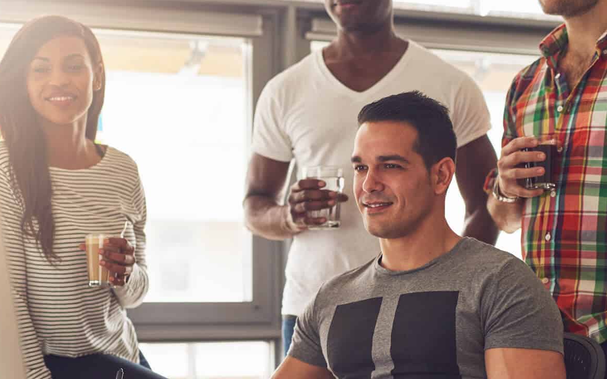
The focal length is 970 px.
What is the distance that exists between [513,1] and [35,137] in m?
2.19

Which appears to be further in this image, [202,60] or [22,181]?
[202,60]

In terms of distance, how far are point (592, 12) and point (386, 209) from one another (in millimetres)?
778

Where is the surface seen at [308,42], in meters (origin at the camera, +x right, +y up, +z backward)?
(0.02, 0.51, -3.35)

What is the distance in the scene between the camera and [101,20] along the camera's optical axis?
3165mm

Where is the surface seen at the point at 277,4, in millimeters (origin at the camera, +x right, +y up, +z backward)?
(-88, 628, -3311)

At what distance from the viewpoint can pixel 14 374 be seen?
906 mm

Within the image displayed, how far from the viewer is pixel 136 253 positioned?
94.2 inches

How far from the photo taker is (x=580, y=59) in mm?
2318

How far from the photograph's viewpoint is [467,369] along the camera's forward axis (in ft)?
5.61

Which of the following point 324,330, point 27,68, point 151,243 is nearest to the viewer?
point 324,330

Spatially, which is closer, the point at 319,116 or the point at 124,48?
the point at 319,116

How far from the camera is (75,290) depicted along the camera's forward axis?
2184mm

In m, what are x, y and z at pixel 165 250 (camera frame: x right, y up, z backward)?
(-0.47, -0.21, -3.28)

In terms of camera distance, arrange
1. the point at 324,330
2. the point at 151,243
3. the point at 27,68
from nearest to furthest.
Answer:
the point at 324,330 → the point at 27,68 → the point at 151,243

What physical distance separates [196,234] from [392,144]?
1511mm

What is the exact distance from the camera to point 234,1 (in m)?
3.26

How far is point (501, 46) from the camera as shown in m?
3.67

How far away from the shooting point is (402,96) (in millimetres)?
1992

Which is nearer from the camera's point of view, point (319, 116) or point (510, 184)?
point (510, 184)

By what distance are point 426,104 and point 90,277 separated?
82 centimetres

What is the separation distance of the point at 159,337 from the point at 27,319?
1056mm

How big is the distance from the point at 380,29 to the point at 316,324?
1.08 metres
